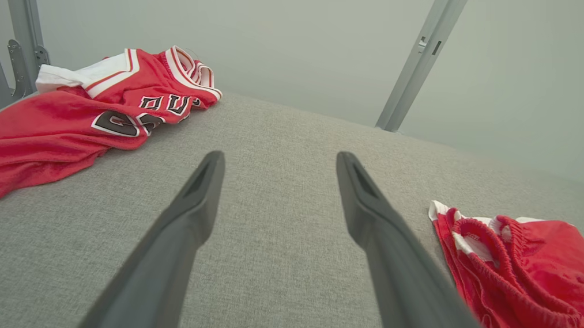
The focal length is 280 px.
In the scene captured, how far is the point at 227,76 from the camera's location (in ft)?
2.435

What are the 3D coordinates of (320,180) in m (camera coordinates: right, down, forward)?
(0.031, 0.018, 0.318)

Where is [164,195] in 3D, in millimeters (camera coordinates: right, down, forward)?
(-114, 29, 246)

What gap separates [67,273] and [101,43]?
735 millimetres

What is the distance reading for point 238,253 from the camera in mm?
225

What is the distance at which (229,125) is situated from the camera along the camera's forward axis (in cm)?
36.3

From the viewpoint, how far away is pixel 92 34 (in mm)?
672

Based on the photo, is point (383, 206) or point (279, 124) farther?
point (279, 124)

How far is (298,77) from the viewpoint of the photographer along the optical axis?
2.442ft

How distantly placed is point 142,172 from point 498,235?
0.336 m

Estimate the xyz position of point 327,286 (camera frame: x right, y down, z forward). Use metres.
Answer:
(0.027, 0.094, 0.224)

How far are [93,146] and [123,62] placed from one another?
0.184m

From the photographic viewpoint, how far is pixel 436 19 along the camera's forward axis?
2.182 ft

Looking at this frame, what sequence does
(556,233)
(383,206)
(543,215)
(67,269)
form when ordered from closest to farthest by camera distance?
(383,206) → (67,269) → (556,233) → (543,215)

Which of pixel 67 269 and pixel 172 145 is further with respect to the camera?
pixel 172 145

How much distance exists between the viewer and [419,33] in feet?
2.238

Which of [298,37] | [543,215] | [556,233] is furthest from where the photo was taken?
[298,37]

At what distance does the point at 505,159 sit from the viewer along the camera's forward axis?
2.911 feet

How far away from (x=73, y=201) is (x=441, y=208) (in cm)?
35.2

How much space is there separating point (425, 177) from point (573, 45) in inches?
26.86

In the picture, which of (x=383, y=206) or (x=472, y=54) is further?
(x=472, y=54)

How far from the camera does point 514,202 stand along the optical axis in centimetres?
39.8

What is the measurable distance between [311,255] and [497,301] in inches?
5.78
